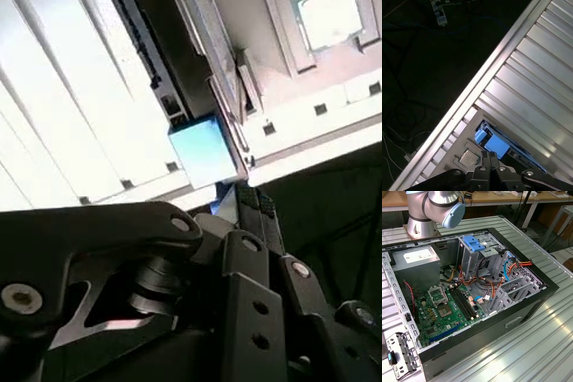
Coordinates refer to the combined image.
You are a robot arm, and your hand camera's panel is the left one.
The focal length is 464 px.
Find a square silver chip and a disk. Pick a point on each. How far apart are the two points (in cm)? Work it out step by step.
Square silver chip: pixel (327, 12), depth ≈ 28.3 cm
Disk: pixel (202, 150), depth ≈ 18.7 cm
Difference in the image plane ≈ 12.9 cm
Depth difference = 28.3 - 18.7 = 9.6 cm
Total distance = sqrt(difference in the image plane^2 + depth difference^2) = sqrt(12.9^2 + 9.6^2) = 16.1 cm
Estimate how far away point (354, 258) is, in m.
1.411
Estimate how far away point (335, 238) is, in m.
1.375
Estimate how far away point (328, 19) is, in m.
0.285
